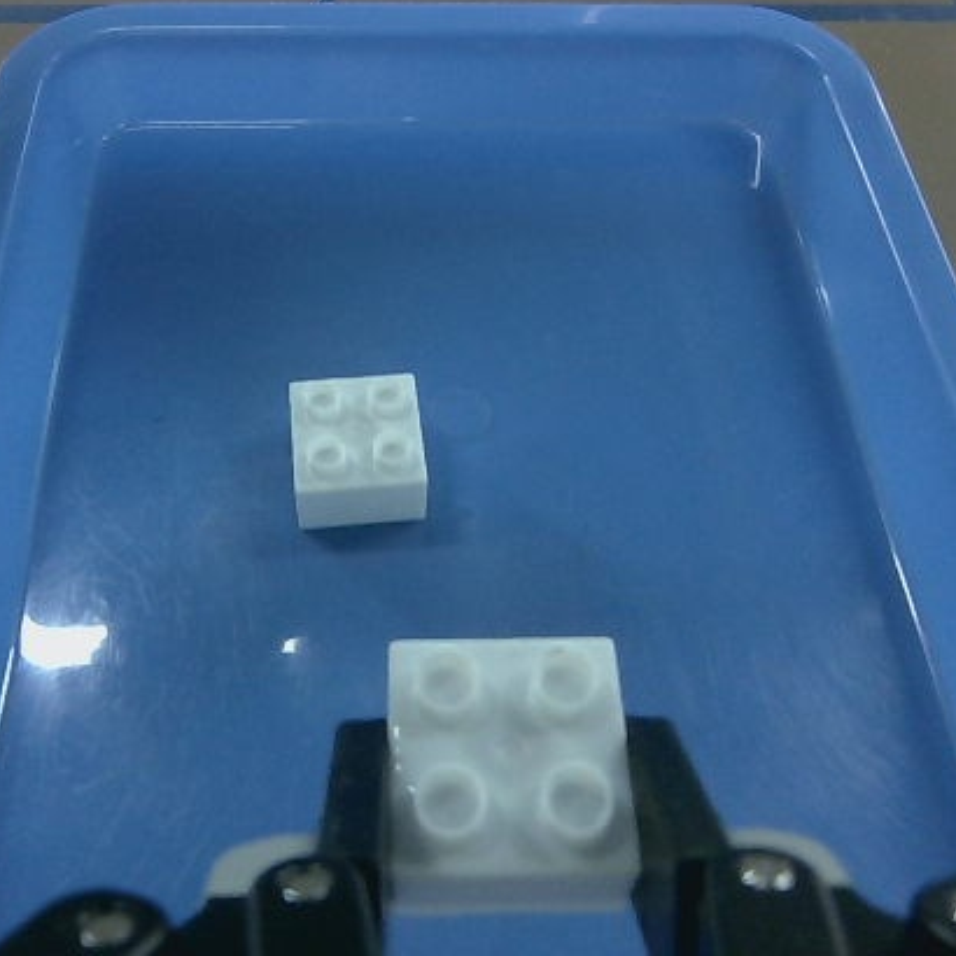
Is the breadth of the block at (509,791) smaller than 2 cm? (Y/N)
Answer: N
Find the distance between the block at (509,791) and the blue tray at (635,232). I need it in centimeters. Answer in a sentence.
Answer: I get 22.4 cm.
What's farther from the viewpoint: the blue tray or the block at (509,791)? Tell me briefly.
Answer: The blue tray, I'd say.
